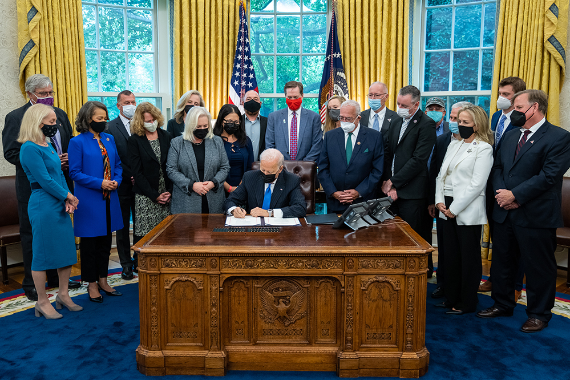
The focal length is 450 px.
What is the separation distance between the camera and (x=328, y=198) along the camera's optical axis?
3.78 m

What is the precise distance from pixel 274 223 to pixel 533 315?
1.98 metres

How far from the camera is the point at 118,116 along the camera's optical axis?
4.31 m

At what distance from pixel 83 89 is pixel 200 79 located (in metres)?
1.35

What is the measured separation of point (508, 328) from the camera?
3.21m

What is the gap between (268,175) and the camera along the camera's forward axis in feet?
10.3

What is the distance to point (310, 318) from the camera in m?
2.55

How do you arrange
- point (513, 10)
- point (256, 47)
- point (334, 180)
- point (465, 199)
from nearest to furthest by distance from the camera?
point (465, 199) < point (334, 180) < point (513, 10) < point (256, 47)

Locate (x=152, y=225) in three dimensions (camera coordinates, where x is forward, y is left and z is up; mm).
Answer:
(3919, 1149, -309)

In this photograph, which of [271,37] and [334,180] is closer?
[334,180]

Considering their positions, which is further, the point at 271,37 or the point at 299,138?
the point at 271,37

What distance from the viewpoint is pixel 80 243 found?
3.58 meters

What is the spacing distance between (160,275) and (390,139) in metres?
2.33

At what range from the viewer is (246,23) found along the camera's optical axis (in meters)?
5.58

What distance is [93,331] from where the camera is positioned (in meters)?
3.11

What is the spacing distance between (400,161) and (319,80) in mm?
2663

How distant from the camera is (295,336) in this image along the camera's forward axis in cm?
256

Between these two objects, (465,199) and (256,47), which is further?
(256,47)

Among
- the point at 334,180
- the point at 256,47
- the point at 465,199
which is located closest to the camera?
the point at 465,199

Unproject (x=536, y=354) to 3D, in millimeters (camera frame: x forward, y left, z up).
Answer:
(2822, -1570, -1025)

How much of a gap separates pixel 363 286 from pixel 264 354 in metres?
0.68

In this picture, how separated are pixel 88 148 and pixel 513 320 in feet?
11.3

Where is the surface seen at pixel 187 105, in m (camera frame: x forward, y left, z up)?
(4.24, 0.92, 0.80)
